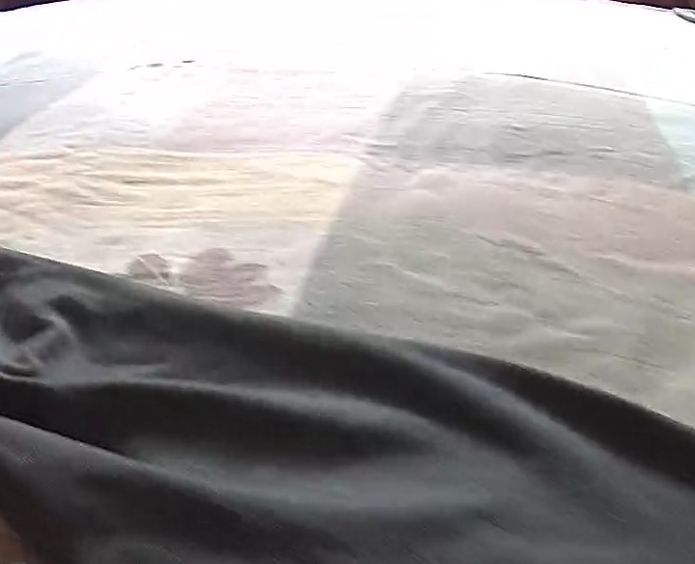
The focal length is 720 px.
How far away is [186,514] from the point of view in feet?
0.753

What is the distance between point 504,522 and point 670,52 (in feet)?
2.970

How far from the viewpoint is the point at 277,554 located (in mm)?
217

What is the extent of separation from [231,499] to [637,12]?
52.23 inches

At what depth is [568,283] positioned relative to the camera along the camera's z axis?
37.7 centimetres

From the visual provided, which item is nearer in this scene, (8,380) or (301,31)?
(8,380)

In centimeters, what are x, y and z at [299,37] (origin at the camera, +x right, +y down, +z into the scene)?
(-4.8, -31.3, 88.3)

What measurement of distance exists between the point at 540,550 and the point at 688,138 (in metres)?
0.488

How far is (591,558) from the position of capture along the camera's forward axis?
217mm

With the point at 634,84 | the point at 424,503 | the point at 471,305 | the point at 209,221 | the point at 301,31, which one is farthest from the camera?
the point at 301,31

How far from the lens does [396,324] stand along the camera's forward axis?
0.346m

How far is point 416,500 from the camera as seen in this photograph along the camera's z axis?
0.241 metres

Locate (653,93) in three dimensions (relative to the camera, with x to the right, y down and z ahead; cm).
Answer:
(33.4, -21.0, 70.7)

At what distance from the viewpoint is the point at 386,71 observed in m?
0.727

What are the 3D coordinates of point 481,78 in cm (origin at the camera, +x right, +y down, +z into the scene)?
(14.2, -20.7, 70.5)

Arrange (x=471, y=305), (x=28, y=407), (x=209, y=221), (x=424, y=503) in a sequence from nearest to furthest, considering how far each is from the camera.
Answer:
(x=424, y=503) → (x=28, y=407) → (x=471, y=305) → (x=209, y=221)

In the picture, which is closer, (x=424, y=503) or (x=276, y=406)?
(x=424, y=503)

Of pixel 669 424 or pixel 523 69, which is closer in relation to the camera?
pixel 669 424

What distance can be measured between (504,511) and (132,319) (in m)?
0.200

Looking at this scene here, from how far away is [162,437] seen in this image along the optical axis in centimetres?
27.1

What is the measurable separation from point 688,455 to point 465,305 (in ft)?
0.455

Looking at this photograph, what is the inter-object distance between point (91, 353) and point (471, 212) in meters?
0.243

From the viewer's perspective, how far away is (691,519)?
0.768ft
